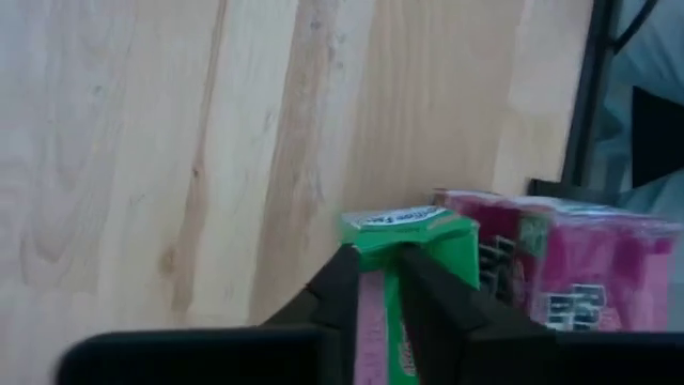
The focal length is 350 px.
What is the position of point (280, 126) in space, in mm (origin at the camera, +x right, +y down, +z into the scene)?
(-38, -41, 205)

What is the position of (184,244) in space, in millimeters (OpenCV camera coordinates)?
(-98, 29, 210)

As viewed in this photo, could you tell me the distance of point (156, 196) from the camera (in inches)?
8.12

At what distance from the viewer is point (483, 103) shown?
0.688 ft

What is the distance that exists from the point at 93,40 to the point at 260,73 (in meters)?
0.096

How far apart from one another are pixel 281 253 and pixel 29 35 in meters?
0.189

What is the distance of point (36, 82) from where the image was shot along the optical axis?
0.645 ft

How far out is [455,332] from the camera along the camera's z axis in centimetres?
6.2

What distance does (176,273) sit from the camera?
0.212 m

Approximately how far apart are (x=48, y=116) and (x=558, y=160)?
0.308 metres

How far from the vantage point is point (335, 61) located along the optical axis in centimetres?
20.3

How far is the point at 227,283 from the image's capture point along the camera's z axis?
0.702 ft

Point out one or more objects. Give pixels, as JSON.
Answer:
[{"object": "green box", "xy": [412, 231]}]

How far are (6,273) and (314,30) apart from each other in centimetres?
23.5

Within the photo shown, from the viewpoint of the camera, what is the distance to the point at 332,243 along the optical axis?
214 millimetres
